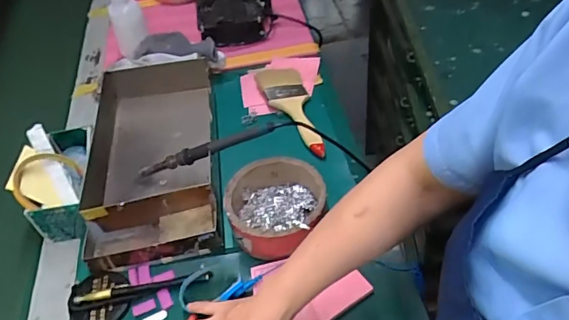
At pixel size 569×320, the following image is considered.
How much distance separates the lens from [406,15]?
103.9 centimetres

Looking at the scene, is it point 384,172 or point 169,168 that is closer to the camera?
point 384,172

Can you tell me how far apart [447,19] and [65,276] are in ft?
2.867

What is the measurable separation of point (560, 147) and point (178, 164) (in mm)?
479

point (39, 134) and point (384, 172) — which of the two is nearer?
point (384, 172)

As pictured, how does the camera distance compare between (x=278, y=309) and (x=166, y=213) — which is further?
(x=166, y=213)

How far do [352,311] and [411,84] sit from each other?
644 millimetres

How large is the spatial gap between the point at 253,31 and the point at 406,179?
1.845 ft

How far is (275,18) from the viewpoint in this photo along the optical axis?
92.4cm

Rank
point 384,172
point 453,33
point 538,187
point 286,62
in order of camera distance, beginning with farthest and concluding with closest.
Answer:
point 453,33 > point 286,62 > point 384,172 > point 538,187

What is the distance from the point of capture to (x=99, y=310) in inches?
21.13

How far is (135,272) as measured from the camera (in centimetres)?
56.9

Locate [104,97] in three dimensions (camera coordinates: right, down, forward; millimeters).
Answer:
(-292, -101, 776)

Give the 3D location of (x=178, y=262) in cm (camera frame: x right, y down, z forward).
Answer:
(-12.8, 12.4, 57.5)

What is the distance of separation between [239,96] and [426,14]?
506mm

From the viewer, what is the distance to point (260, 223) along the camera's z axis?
0.591 meters

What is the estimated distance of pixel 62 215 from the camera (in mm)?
582

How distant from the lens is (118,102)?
0.779 meters

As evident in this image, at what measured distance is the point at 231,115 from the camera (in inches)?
29.44

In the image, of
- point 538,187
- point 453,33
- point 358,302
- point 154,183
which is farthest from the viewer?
point 453,33

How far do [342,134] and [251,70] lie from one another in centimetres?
74.3

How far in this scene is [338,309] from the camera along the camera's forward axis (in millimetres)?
511

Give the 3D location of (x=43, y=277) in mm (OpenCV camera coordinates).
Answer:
(-290, 141, 579)
